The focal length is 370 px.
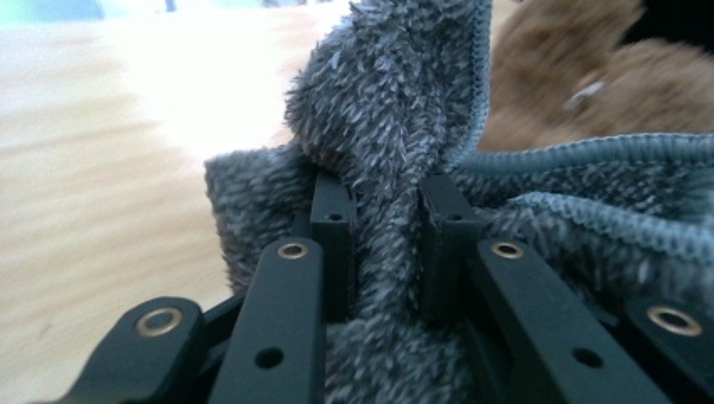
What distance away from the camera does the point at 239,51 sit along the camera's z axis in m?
0.335

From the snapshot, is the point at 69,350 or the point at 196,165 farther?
the point at 196,165

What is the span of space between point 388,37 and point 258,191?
0.184ft

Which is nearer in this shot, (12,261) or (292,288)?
(292,288)

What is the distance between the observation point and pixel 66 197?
0.663 ft

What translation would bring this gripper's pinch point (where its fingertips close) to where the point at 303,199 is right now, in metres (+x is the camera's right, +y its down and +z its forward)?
(-0.021, 0.004, 0.002)

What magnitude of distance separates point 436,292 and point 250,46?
0.332 meters

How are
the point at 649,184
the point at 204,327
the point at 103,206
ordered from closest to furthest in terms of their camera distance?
the point at 204,327
the point at 649,184
the point at 103,206

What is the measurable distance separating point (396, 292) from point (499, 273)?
0.028 metres

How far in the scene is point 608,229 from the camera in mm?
83

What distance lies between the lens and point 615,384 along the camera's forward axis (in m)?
0.046

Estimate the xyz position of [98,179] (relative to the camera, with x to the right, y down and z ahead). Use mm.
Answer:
(-153, -14, 214)

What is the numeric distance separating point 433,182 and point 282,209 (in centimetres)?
4.5

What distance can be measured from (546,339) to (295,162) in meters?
0.078

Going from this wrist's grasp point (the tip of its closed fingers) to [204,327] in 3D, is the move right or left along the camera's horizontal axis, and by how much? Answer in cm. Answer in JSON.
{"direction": "left", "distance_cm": 3.1}

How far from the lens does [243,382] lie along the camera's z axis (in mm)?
47

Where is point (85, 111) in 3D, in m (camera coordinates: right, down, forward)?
(-0.188, -0.063, 0.251)

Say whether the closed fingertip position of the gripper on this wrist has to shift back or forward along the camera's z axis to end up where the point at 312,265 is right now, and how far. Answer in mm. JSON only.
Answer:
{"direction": "back", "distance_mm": 36}

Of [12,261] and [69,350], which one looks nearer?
[69,350]

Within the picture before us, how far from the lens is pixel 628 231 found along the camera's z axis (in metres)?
0.081

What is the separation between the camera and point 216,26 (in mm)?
361

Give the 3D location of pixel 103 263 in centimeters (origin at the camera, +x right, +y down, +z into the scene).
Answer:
(-12.6, 3.0, 18.0)

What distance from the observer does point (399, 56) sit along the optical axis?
0.329 ft

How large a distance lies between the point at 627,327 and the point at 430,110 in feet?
0.231

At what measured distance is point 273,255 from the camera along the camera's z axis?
0.243 feet

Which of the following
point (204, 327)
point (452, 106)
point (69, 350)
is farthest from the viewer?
point (69, 350)

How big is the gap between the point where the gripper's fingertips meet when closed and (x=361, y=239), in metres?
0.019
